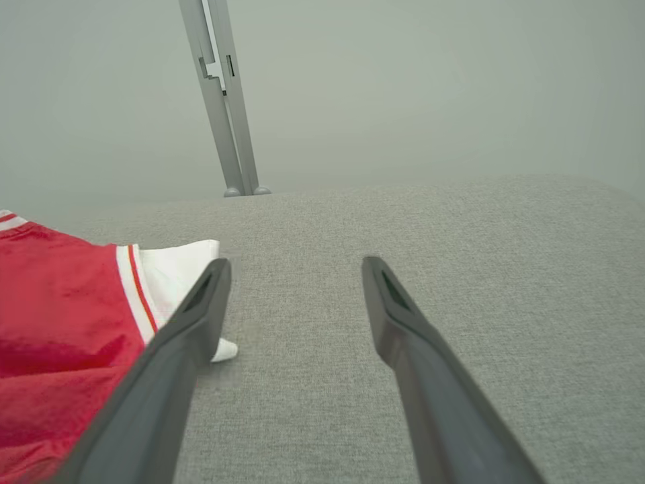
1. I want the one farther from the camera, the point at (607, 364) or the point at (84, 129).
point at (84, 129)
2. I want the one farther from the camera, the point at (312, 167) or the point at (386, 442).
point at (312, 167)
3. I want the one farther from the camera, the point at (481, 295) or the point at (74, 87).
point at (74, 87)
